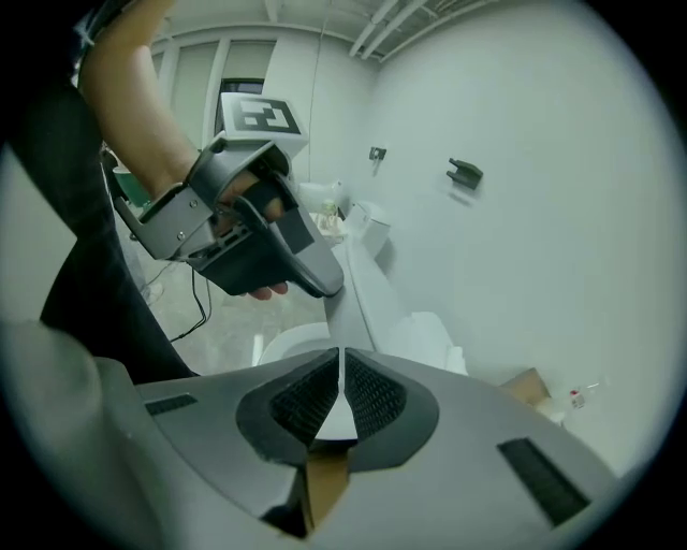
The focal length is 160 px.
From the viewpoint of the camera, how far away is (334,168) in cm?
238.2

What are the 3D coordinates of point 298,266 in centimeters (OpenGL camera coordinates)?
(-3.4, 0.3, -11.9)

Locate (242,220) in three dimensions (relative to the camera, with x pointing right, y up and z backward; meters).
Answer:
(-0.076, 0.038, -0.107)

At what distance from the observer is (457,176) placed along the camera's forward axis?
0.66 metres

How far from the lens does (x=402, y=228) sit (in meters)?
1.18

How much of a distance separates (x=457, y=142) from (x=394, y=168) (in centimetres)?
66.1

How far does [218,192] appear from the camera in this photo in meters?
0.07

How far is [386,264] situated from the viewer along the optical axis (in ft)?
4.40

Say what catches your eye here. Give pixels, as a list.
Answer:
- lid (360,289)

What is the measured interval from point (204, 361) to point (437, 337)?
107.7 centimetres

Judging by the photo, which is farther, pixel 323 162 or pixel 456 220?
pixel 323 162

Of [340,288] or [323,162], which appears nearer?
[340,288]

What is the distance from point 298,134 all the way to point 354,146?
9.226 ft

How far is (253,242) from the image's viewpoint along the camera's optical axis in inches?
4.78

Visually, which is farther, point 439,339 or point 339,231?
point 339,231

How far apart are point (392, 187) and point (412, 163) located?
0.28m

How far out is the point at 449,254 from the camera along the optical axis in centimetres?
78.3

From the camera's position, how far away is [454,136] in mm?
678
